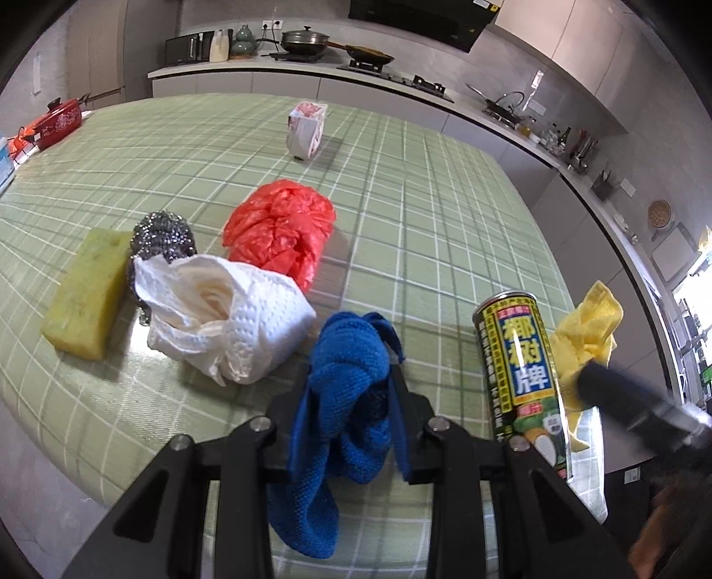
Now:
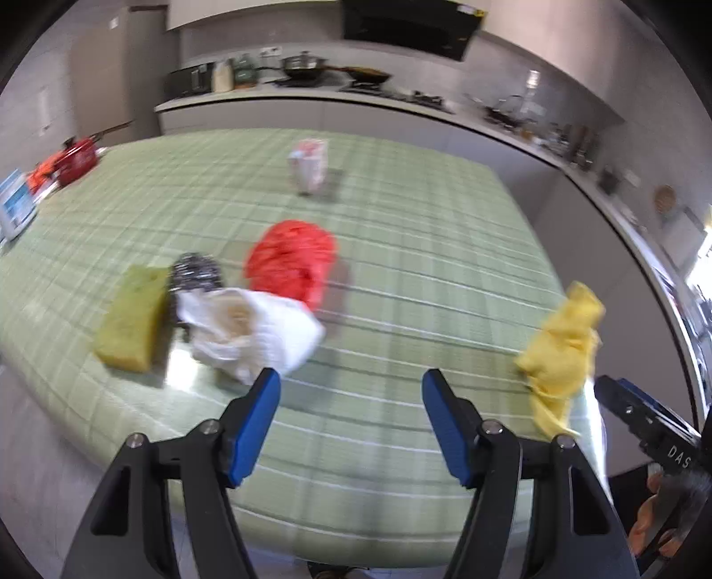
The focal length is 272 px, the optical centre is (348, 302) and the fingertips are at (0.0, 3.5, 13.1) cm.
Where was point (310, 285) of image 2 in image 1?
[303, 259]
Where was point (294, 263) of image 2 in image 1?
[284, 230]
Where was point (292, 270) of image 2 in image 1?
[281, 238]
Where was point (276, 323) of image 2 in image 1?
[258, 305]
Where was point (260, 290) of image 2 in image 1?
[240, 260]
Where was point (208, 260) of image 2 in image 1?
[176, 222]
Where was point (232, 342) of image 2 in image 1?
[199, 329]
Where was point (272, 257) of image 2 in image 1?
[258, 221]
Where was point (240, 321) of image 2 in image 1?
[212, 301]
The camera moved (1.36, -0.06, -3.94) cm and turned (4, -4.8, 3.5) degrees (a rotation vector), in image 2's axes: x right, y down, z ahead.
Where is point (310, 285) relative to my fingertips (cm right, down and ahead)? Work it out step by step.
In image 1: (303, 259)
Lens distortion: small
With the camera's turn undone = (303, 259) rotated by (-4, 4.8, -3.5) degrees = (324, 281)
Parallax in x = 324 - 310 = 14 px
Pixels from centre = 324 - 348 = -24 px
Depth = (focal length * move right - pixels from centre * move ahead) / parallax = (272 * 1.36 - (-24) * (-3.94)) / 14 = (369.92 - 94.56) / 14 = 275.36 / 14 = 19.7 cm
Right of the camera = (x - centre x) * depth / focal length = (310 - 348) * 19.7 / 272 = -2.8 cm
Down from the camera = (y - centre y) * depth / focal length = (285 - 302) * 19.7 / 272 = -1.2 cm
Offset = (right, down, depth) - fingertips = (-2.8, -1.2, 19.7) - (0.0, 3.5, 13.1) = (-2.8, -4.7, 6.6) cm
Would the fingertips close on that exact spot? no
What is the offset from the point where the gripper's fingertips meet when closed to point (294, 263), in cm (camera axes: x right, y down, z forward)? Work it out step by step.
In image 1: (284, 230)
Lens distortion: too large to triangulate
Depth by eye ~ 20.6 cm
Right of the camera = (x - centre x) * depth / focal length = (294 - 348) * 20.6 / 272 = -4.1 cm
Down from the camera = (y - centre y) * depth / focal length = (263 - 302) * 20.6 / 272 = -3.0 cm
Offset = (right, down, depth) - fingertips = (-4.1, -3.0, 20.6) - (0.0, 3.5, 13.1) = (-4.1, -6.5, 7.5) cm
Would the fingertips close on that exact spot? no
